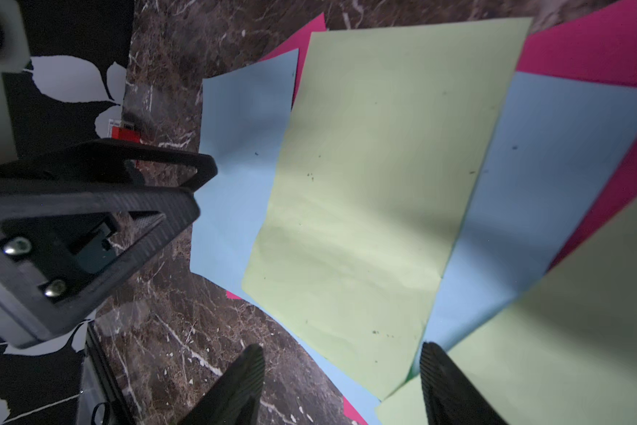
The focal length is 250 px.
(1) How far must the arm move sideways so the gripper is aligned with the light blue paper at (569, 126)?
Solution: 10.3 cm to the right.
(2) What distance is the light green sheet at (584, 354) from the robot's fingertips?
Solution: Approx. 10.7 cm.
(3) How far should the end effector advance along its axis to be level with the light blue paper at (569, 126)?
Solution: Approx. 5.3 cm.
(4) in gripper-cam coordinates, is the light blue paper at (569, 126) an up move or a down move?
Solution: Up.
